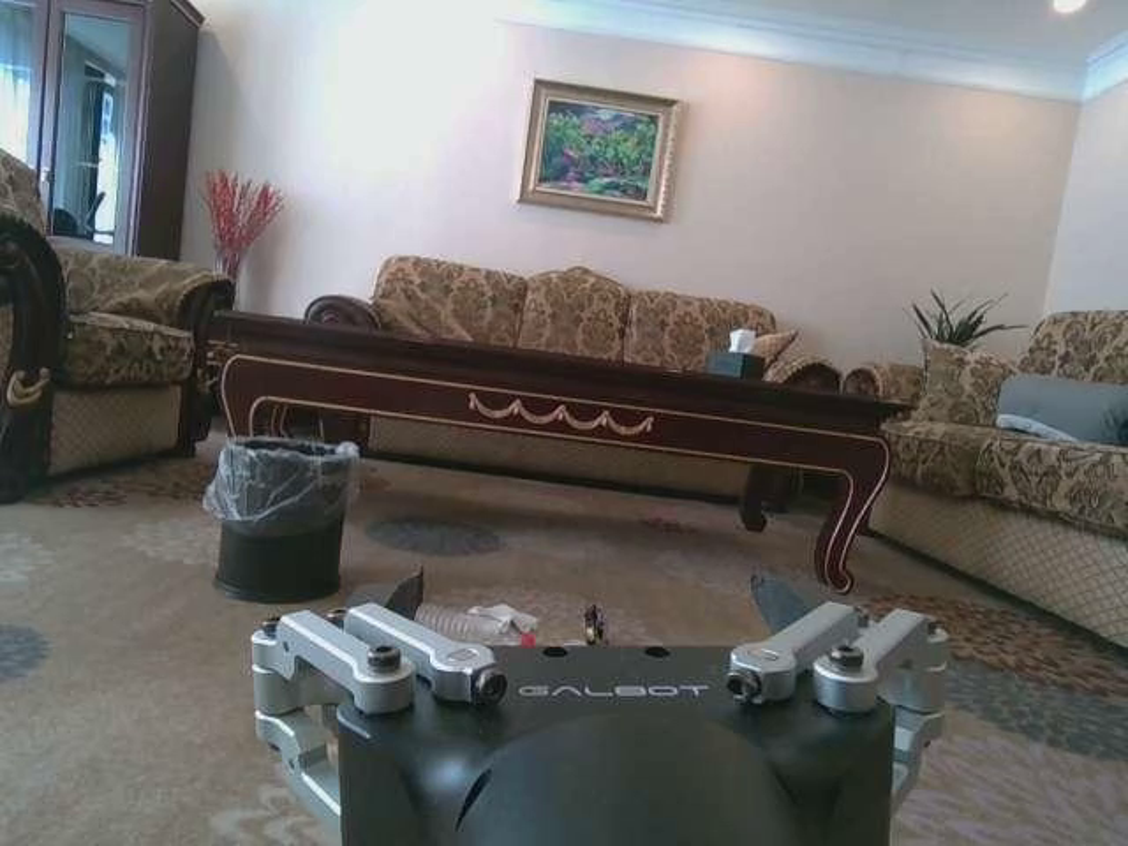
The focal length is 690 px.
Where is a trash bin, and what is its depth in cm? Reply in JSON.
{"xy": [279, 494], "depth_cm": 116.3}
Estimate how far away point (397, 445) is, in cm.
281.5
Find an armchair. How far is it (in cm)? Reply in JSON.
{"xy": [103, 330], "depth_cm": 173.4}
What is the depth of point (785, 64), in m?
3.620
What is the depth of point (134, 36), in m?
3.156
